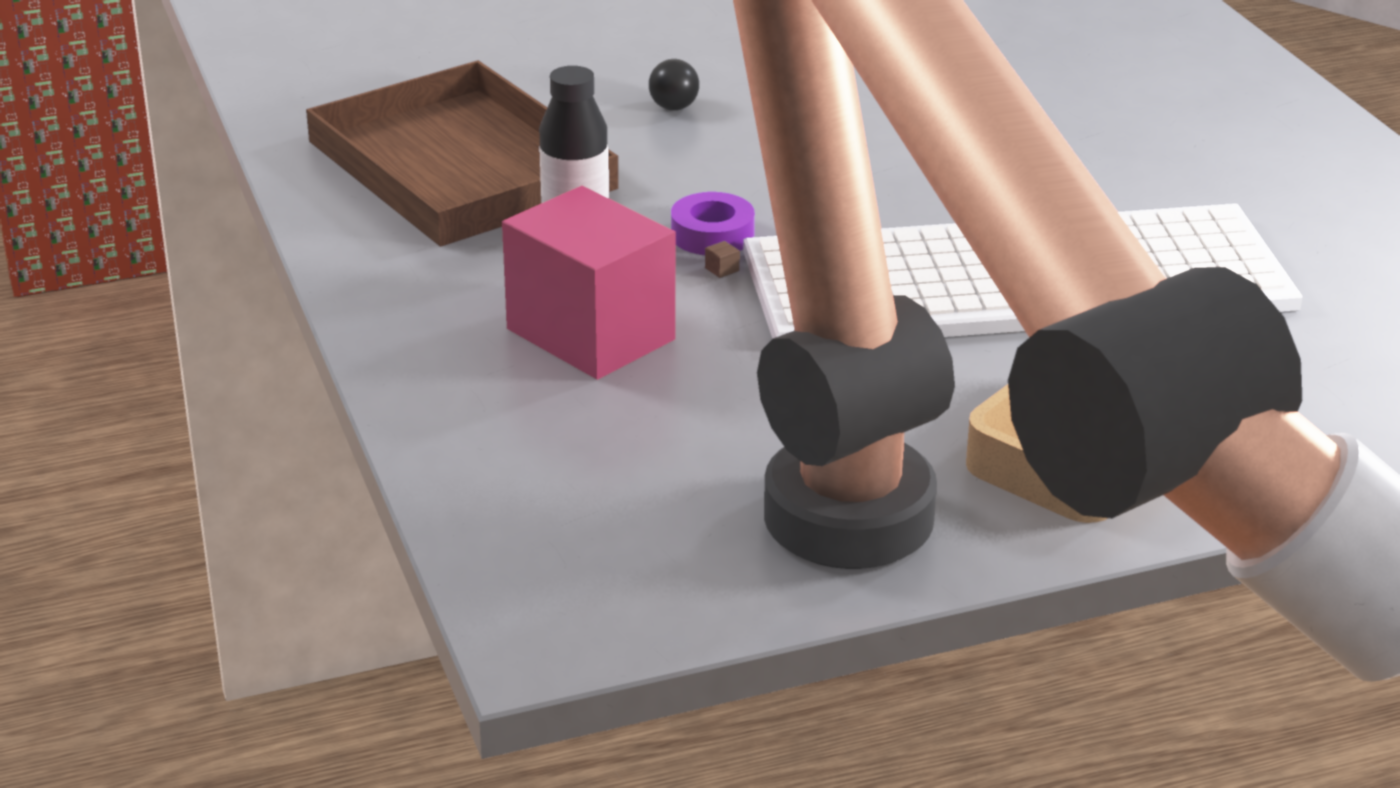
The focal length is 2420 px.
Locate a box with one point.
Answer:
[589, 281]

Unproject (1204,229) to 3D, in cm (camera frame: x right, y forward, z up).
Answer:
(35.2, 169.0, 11.5)

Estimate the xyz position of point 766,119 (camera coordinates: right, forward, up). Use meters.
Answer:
(0.036, 1.310, 0.148)

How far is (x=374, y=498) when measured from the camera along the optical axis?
1481 millimetres

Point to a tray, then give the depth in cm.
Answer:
[442,148], 181.7 cm

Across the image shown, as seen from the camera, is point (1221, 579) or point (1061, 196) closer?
point (1061, 196)

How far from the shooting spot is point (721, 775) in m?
2.609

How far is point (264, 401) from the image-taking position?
8.268ft

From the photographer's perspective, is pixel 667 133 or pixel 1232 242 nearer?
pixel 1232 242

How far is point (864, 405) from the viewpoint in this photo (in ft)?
4.368

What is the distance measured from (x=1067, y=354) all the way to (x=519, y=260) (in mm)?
708

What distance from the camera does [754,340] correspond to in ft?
5.236

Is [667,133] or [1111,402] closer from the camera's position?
[1111,402]

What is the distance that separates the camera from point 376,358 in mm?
1575

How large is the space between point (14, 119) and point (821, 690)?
1.403 m

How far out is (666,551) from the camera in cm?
140.1

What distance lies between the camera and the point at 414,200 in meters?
1.708

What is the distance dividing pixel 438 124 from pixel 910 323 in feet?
1.999

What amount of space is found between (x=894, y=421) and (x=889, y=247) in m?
0.336
